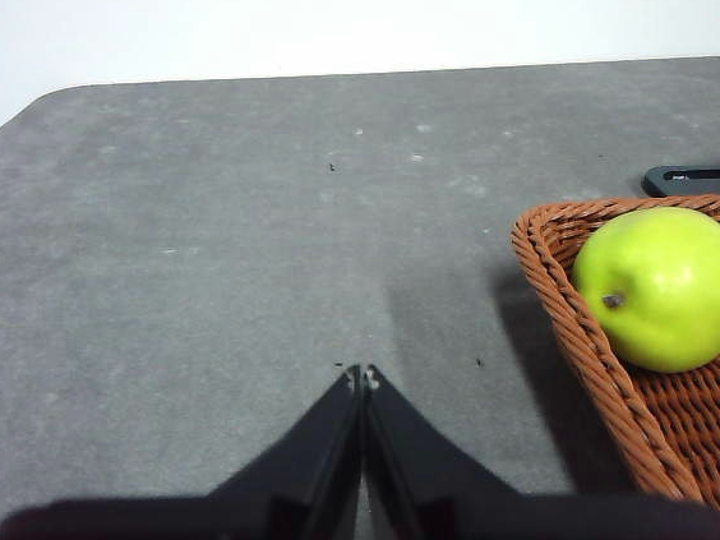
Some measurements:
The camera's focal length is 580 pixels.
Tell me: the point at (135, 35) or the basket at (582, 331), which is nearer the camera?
The basket at (582, 331).
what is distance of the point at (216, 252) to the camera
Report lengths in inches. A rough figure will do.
16 in.
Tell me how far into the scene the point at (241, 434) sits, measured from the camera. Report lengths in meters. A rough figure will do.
0.27 m.
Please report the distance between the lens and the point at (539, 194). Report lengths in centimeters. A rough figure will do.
46 cm.
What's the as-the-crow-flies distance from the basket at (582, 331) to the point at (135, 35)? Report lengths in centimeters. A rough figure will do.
67 cm.
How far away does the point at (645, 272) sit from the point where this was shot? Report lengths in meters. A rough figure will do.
0.24 m.
